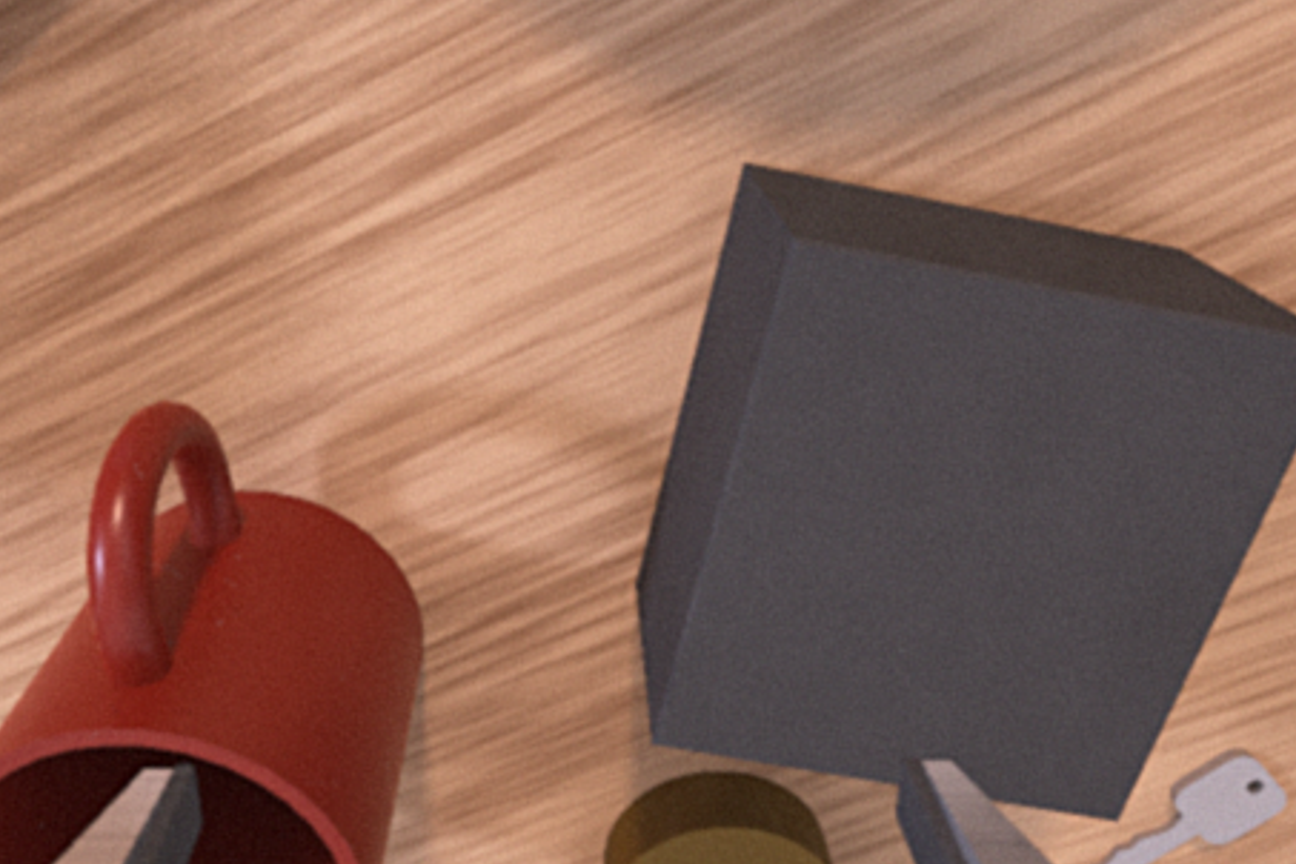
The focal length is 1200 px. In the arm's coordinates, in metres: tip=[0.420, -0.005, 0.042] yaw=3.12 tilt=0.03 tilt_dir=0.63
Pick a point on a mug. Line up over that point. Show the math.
Mug: at (233, 688)
Going straight down, the gripper lands at: (557, 348)
Offset right in the picture ≈ -0.053 m
Offset up in the picture ≈ -0.035 m
Picture right, in the arm's axes = (cos(yaw), sin(yaw)) = (cos(3.12), sin(3.12)) = (-1.000, 0.022)
Picture up, in the arm's axes = (-sin(yaw), cos(yaw)) = (-0.022, -1.000)
Move = offset right · picture right + offset up · picture up = -0.053 · (-1.000, 0.022) + (-0.035) · (-0.022, -1.000) = (0.054, 0.034) m
New position = tip + move = (0.420, -0.005) + (0.054, 0.034) = (0.474, 0.029) m
Length of the move = √(0.054² + 0.034²) = 0.064 m
Lined up to begin with (within 0.02 m)? 0.064 ≥ 0.02, so no
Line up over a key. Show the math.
Key: at (1203, 811)
Going straight down, the gripper lands at: (557, 348)
Offset right in the picture ≈ 0.152 m
Offset up in the picture ≈ -0.115 m
Picture right, in the arm's axes = (cos(yaw), sin(yaw)) = (cos(3.12), sin(3.12)) = (-1.000, 0.022)
Picture up, in the arm's axes = (-sin(yaw), cos(yaw)) = (-0.022, -1.000)
Move = offset right · picture right + offset up · picture up = 0.152 · (-1.000, 0.022) + (-0.115) · (-0.022, -1.000) = (-0.149, 0.118) m
New position = tip + move = (0.420, -0.005) + (-0.149, 0.118) = (0.271, 0.113) m
Length of the move = √((-0.149)² + 0.118²) = 0.190 m
Lined up to begin with (within 0.02 m)? 0.190 ≥ 0.02, so no
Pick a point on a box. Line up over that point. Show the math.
Box: at (959, 490)
Going straight down, the gripper lands at: (557, 348)
Offset right in the picture ≈ 0.064 m
Offset up in the picture ≈ -0.004 m
Picture right, in the arm's axes = (cos(yaw), sin(yaw)) = (cos(3.12), sin(3.12)) = (-1.000, 0.022)
Picture up, in the arm's axes = (-sin(yaw), cos(yaw)) = (-0.022, -1.000)
Move = offset right · picture right + offset up · picture up = 0.064 · (-1.000, 0.022) + (-0.004) · (-0.022, -1.000) = (-0.064, 0.005) m
New position = tip + move = (0.420, -0.005) + (-0.064, 0.005) = (0.356, 0.000) m
Length of the move = √((-0.064)² + 0.005²) = 0.064 m
Lined up to begin with (within 0.02 m)? 0.064 ≥ 0.02, so no
